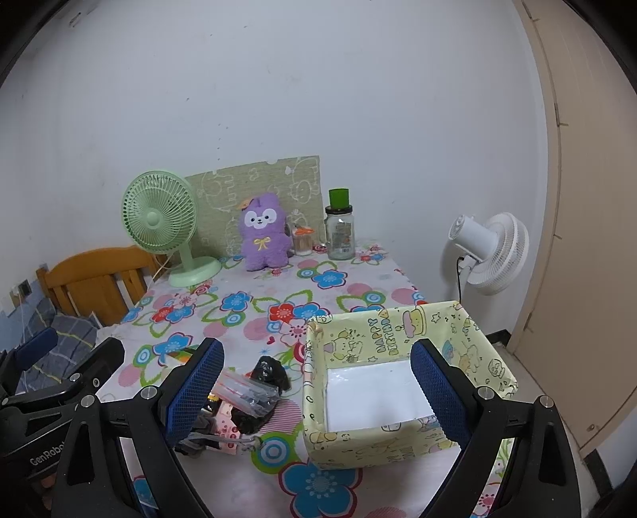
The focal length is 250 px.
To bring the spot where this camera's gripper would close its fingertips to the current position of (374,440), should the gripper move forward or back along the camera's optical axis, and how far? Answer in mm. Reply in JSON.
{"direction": "forward", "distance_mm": 19}

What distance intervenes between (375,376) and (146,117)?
93.9cm

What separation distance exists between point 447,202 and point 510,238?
27.1 centimetres

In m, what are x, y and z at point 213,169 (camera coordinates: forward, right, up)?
(0.658, -0.314, 0.317)

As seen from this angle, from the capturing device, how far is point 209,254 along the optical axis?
773 millimetres

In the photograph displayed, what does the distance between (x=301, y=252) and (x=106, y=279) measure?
820mm

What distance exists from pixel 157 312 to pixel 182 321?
10.3cm

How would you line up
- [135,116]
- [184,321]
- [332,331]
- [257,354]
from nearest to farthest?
[332,331] → [257,354] → [184,321] → [135,116]

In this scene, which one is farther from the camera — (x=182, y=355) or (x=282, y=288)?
(x=282, y=288)

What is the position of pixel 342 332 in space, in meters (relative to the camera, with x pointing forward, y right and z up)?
(0.289, 0.032, -0.071)

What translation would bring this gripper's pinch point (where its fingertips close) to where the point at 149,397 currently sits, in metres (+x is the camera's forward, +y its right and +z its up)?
(-0.069, -0.057, -0.005)

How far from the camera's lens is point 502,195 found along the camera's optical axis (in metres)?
0.74

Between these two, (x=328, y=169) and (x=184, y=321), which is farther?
(x=328, y=169)

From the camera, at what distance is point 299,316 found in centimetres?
45.4

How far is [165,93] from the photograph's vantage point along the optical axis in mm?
511

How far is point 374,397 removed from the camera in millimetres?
272

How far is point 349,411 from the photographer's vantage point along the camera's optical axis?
0.851ft

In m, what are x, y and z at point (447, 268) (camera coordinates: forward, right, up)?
(0.870, 0.515, 0.019)

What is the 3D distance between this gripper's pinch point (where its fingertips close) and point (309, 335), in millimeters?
132

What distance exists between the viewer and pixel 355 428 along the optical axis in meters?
0.24

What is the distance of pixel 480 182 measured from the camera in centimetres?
72.5

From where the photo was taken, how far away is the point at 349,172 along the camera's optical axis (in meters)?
0.70

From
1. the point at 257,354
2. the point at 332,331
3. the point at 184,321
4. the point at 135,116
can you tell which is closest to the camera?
the point at 332,331

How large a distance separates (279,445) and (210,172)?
72.5 centimetres

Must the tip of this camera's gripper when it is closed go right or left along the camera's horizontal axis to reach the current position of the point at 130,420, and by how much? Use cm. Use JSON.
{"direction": "left", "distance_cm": 5.7}

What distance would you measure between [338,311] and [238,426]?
280 millimetres
